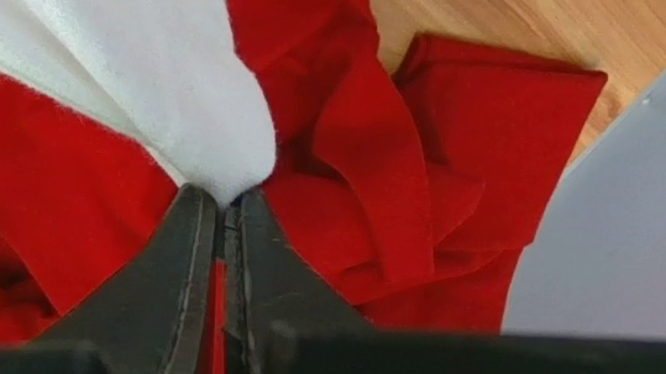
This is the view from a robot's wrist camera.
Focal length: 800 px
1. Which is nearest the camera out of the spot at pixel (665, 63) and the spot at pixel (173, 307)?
The spot at pixel (173, 307).
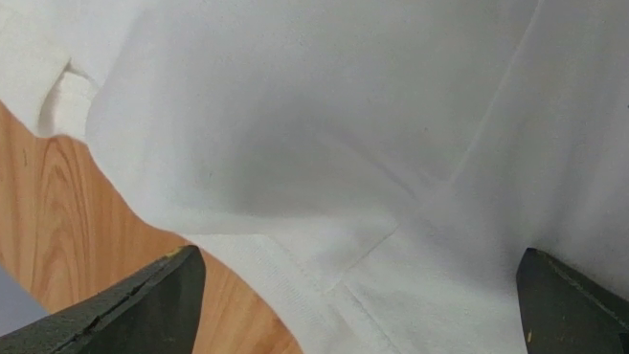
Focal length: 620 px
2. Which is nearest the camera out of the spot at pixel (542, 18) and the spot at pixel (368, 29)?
The spot at pixel (542, 18).
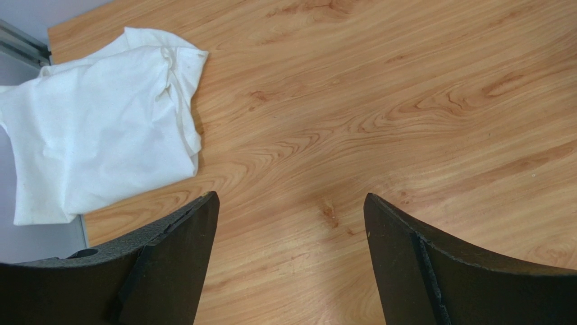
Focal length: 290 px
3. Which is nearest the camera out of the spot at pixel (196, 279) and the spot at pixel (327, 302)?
The spot at pixel (196, 279).
